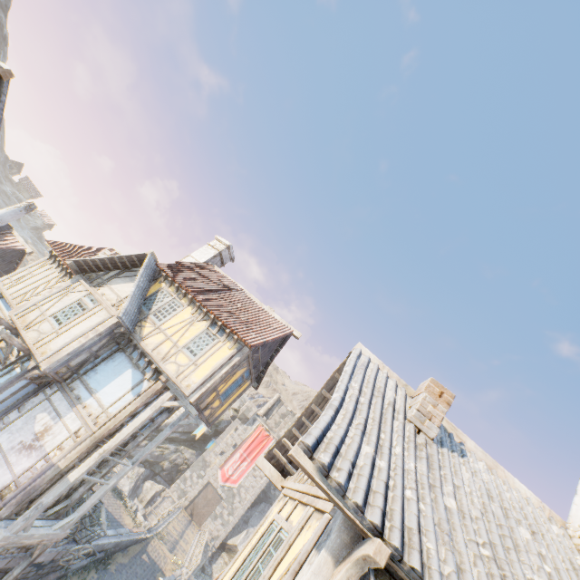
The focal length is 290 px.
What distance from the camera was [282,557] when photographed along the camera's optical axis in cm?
379

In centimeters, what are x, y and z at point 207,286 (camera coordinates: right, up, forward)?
(-420, 16, 1470)

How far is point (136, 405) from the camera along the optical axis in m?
11.1

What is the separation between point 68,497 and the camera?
453 inches

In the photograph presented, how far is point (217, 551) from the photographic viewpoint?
117ft

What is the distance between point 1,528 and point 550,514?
553 inches

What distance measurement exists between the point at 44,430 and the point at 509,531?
13775 mm

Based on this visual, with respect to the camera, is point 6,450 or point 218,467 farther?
point 218,467

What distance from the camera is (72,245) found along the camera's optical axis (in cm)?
1788

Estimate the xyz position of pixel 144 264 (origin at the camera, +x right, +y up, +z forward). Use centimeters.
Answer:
(-682, 121, 1360)

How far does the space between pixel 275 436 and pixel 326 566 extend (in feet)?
144

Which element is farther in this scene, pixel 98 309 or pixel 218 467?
pixel 218 467

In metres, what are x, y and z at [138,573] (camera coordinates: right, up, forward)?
(-9.19, -17.15, 17.56)

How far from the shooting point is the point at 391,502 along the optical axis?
329cm

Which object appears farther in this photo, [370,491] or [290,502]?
[290,502]

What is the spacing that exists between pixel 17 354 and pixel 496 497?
50.2 feet

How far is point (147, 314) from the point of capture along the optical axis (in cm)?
1308

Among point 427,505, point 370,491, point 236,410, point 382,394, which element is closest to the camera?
point 370,491

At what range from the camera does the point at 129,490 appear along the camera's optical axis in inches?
1387

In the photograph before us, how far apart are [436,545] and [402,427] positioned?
6.15 feet

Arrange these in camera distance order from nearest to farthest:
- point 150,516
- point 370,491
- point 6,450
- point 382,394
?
point 370,491 → point 382,394 → point 6,450 → point 150,516

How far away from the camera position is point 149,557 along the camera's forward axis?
1942 cm

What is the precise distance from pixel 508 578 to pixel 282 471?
463 centimetres
